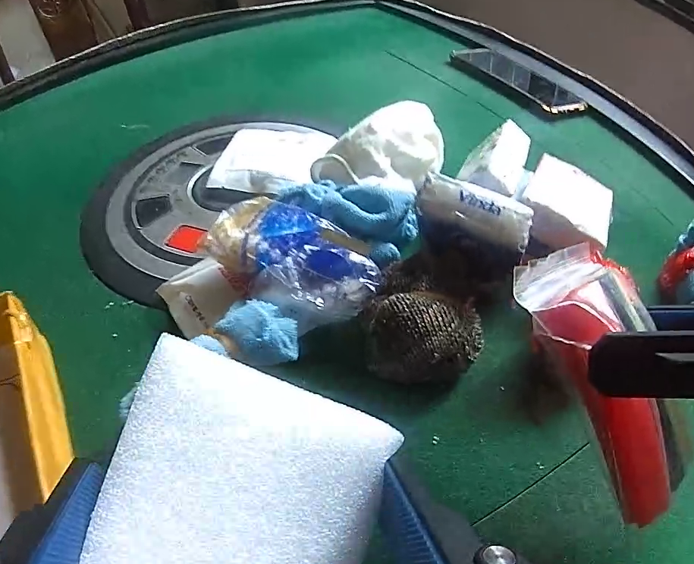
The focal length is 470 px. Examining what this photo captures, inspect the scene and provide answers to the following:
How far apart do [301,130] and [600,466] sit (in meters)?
0.320

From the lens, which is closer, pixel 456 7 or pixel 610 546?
pixel 610 546

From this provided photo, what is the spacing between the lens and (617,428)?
11.9cm

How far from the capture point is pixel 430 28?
1.975 ft

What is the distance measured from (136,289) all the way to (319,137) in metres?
0.188

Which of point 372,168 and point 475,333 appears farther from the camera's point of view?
point 372,168

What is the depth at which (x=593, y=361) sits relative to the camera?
0.411 ft

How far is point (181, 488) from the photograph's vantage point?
9.3 cm

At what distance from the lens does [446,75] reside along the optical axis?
18.68 inches

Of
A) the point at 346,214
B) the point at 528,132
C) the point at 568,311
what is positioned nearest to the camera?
the point at 568,311

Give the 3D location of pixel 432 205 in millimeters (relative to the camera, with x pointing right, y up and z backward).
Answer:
(39, 34, -204)

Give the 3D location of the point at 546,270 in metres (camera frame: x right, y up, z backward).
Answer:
(0.071, 0.006, -0.155)

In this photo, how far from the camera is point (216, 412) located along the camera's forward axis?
0.104 meters

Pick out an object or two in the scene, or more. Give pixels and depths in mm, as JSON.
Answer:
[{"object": "blue cloth", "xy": [358, 208], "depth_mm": 241}, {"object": "round grey panel", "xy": [154, 208], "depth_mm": 302}, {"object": "brown scrubber", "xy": [420, 336], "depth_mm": 191}, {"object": "yellow box", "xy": [33, 376], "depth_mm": 174}, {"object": "white foam block", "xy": [231, 512], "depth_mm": 95}]

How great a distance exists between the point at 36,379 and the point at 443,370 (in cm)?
18.4

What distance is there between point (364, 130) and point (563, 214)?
0.126 m

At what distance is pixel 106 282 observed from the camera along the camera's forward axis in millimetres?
255

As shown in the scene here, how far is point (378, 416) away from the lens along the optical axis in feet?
0.671
